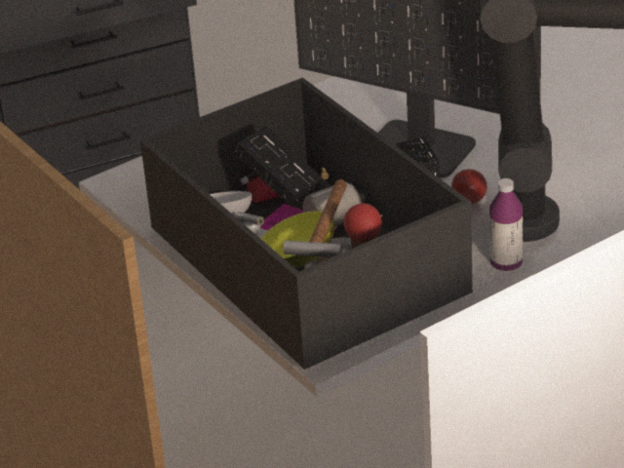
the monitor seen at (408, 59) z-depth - 4.3 m
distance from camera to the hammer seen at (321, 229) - 3.9 m
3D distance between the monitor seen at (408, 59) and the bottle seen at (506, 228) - 0.5 m
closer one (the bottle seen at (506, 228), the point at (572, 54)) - The bottle seen at (506, 228)
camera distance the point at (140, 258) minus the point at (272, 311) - 1.8 m
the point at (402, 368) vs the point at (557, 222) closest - The point at (557, 222)
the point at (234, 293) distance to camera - 3.9 m
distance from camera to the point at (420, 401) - 5.0 m
